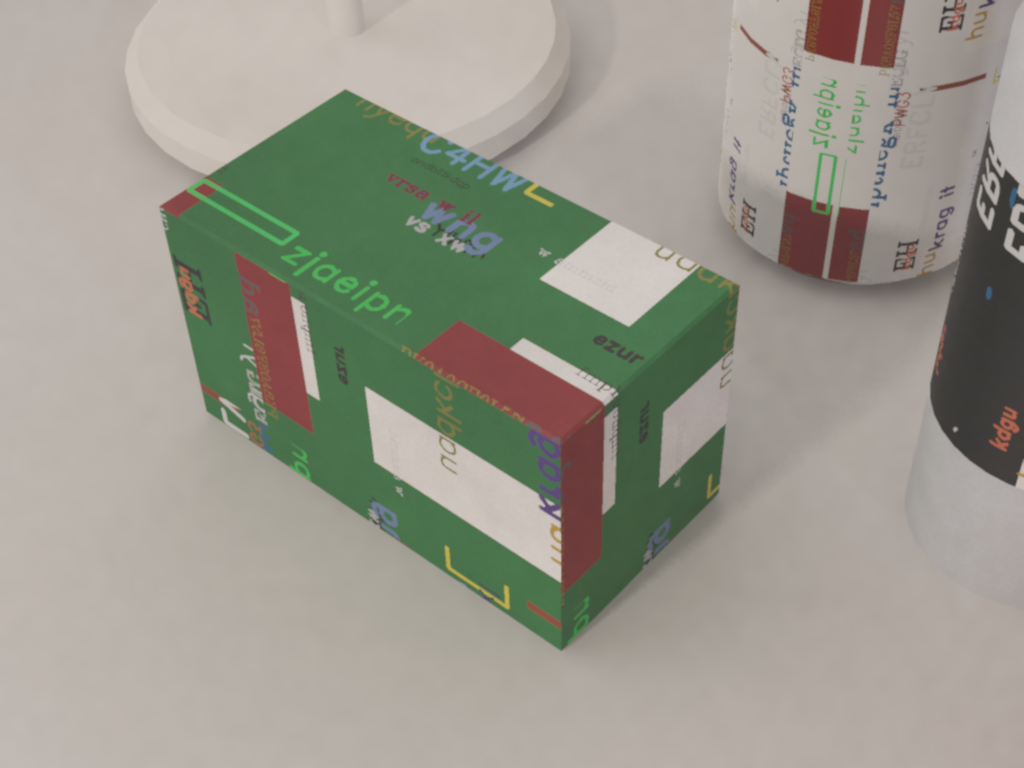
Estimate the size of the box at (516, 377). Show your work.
Physical size ~ 14.8 cm
Opposite edges: (213, 172), (705, 505)
Apparent size = sqrt((705 - 213)**2 + (505 - 172)**2) = 594 px
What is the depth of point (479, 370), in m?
0.334
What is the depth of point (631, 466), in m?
0.351
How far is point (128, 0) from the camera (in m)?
0.585
